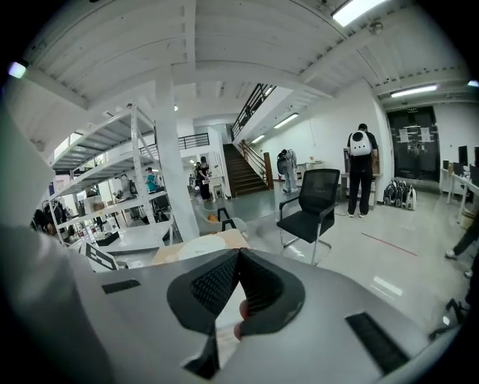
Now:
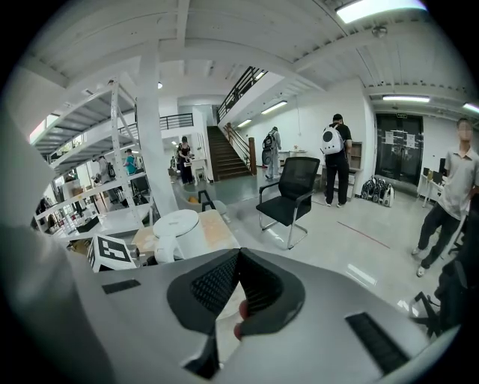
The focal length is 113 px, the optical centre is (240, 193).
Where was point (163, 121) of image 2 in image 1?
[181, 142]
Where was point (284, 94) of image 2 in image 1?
[295, 107]
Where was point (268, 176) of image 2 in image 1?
[286, 190]
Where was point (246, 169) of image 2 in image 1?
[263, 183]
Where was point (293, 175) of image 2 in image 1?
[312, 188]
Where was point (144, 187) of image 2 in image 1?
[164, 204]
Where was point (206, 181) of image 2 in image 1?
[224, 198]
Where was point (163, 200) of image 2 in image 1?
[183, 218]
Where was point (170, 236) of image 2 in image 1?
hidden
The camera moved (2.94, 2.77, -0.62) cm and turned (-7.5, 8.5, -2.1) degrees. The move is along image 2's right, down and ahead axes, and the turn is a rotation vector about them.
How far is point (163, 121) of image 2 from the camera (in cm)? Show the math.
Match in image 1: (181, 142)
Lens distortion: too large to triangulate
Estimated depth ~ 444.3 cm
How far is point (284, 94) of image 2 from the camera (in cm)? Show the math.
Match in image 1: (295, 107)
Lens distortion: too large to triangulate
Estimated depth ~ 266.7 cm
